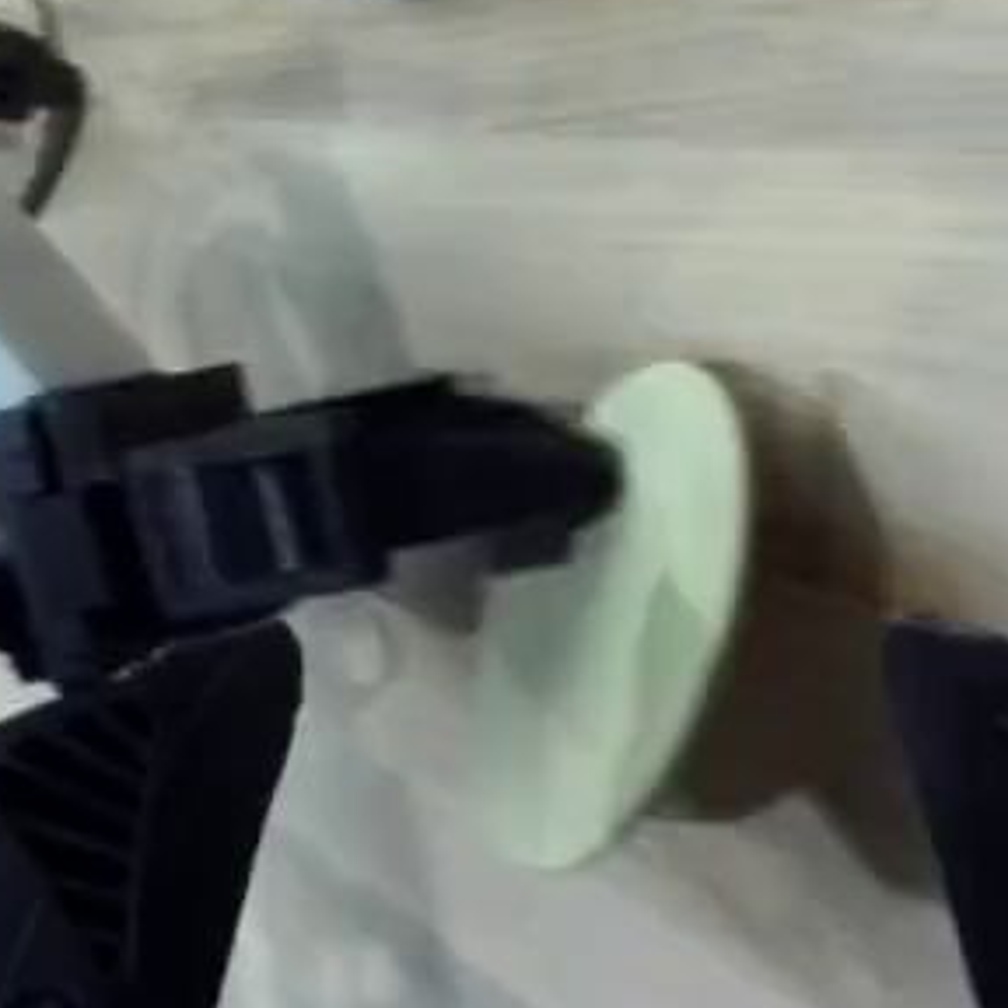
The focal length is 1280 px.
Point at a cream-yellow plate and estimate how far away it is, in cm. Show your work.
Pixel: (603, 645)
Edge pixels: (502, 840), (725, 392)
Span in pixels = sqrt((725 - 502)**2 + (840 - 392)**2) = 500 px
Physical span ~ 11.2 cm
Depth = focal length * physical span / span in pixels = 1280 * 11.2 / 500 = 28.7 cm
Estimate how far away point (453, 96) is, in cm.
35.4
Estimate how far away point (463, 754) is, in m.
0.36
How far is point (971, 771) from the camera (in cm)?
17.9
